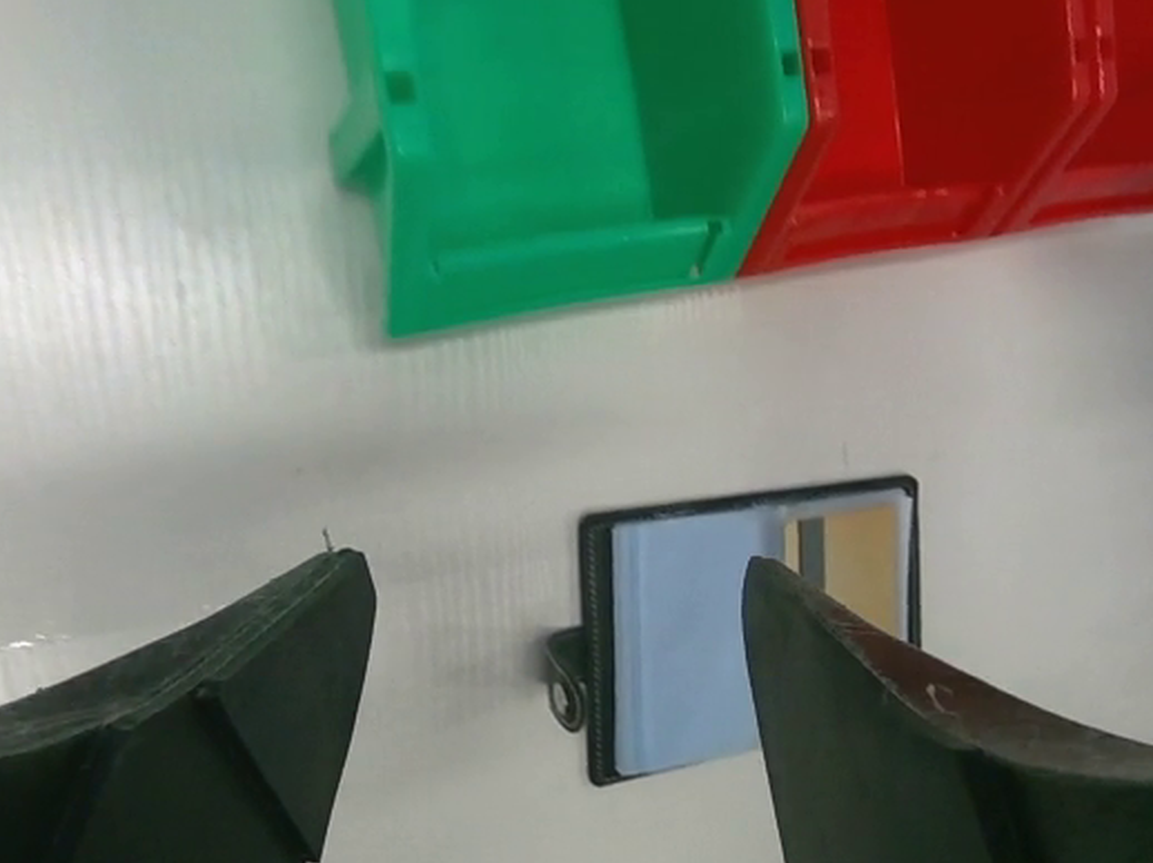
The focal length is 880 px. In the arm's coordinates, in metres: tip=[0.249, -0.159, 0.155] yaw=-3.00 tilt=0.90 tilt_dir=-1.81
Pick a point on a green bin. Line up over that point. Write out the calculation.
Green bin: at (573, 127)
Going straight down, the gripper lands at: (374, 485)
Gap right in the image ~ 0.065 m
Gap up in the image ~ 0.118 m
Image right, in the arm's axes = (cos(yaw), sin(yaw)) = (cos(-3.00), sin(-3.00)) = (-0.990, -0.141)
Image up, in the arm's axes = (-sin(yaw), cos(yaw)) = (0.141, -0.990)
Move = gap right * image right + gap up * image up = 0.065 * (-0.990, -0.141) + 0.118 * (0.141, -0.990) = (-0.048, -0.126) m
Goal = tip + move = (0.249, -0.159) + (-0.048, -0.126) = (0.201, -0.285) m
Distance to move = sqrt((-0.048)**2 + (-0.126)**2) = 0.135 m
Already lined up (within 0.02 m)? 0.135 >= 0.02, so no
